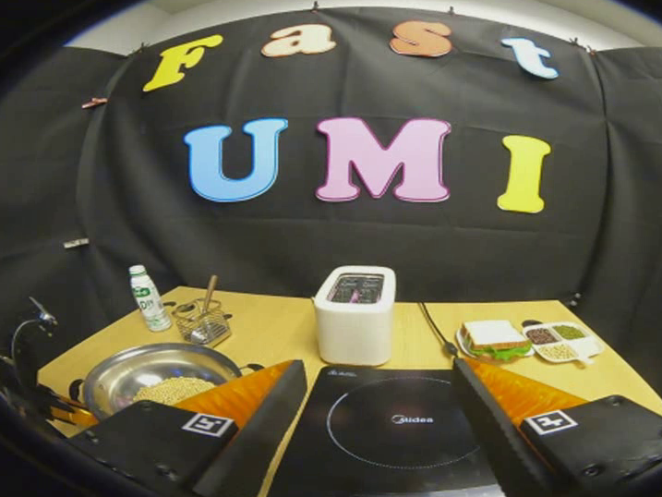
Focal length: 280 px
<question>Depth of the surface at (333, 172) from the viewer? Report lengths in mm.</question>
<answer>About 710 mm from the camera.</answer>
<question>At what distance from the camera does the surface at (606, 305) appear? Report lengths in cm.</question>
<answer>52.2 cm from the camera.</answer>
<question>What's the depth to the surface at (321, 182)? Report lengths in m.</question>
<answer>The camera is 0.726 m from the surface at (321, 182).</answer>
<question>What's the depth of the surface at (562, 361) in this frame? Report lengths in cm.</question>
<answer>Roughly 31.4 cm from the viewpoint.</answer>
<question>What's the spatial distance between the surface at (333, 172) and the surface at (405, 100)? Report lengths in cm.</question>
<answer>About 29.8 cm, straight-line.</answer>
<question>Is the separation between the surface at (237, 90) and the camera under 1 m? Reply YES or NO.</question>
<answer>YES</answer>
